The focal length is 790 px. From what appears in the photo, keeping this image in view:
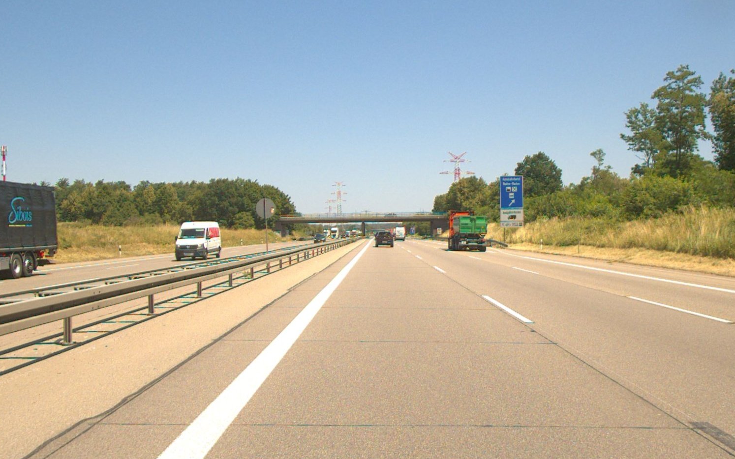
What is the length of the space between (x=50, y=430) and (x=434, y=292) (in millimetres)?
14859

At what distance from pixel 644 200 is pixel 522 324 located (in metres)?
48.4

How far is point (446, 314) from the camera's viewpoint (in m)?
15.0

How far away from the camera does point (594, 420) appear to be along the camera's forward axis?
6457mm

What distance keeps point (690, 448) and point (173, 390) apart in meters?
4.69

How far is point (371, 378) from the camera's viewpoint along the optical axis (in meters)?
8.47

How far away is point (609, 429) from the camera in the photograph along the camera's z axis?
6201 mm

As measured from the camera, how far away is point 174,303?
17.5 m

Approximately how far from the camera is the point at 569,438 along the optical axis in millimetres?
5926

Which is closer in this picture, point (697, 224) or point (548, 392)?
point (548, 392)

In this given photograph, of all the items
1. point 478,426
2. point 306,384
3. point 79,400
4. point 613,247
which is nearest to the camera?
point 478,426

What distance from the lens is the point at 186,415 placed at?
6.76 m

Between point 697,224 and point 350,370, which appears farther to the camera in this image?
point 697,224

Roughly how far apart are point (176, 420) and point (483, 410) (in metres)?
2.60

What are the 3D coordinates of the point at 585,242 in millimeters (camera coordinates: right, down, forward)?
(17133, 965, 61724)

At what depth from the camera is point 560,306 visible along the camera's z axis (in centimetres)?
1691

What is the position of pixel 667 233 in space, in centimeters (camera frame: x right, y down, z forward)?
(1724, 22, 4510)

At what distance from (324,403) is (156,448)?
72.0 inches

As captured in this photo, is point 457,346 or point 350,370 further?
point 457,346

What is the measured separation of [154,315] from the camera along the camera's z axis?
1488 cm

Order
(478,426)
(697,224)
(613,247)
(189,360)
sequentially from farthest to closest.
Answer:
(613,247)
(697,224)
(189,360)
(478,426)

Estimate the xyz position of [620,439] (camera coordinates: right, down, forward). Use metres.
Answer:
(1.91, 1.52, 5.94)

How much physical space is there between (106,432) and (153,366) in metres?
3.01
